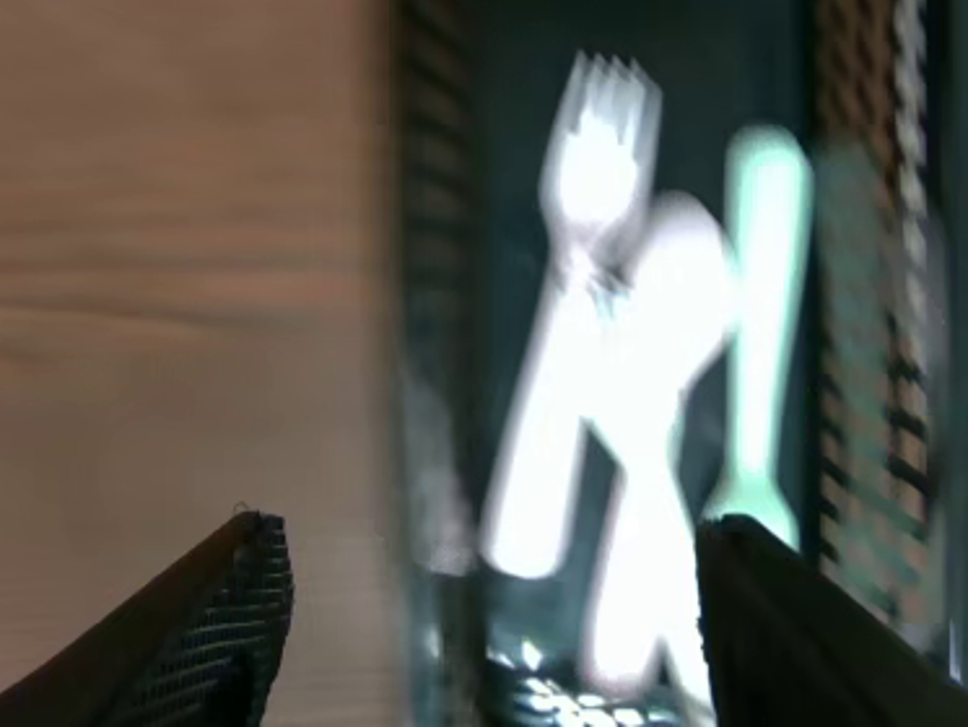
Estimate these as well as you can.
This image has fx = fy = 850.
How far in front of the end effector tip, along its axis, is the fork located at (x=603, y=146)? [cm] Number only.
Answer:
19.1
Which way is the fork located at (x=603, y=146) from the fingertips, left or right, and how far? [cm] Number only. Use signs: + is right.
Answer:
4.1
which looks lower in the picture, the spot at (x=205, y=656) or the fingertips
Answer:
the spot at (x=205, y=656)
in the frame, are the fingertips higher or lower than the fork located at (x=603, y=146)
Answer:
lower
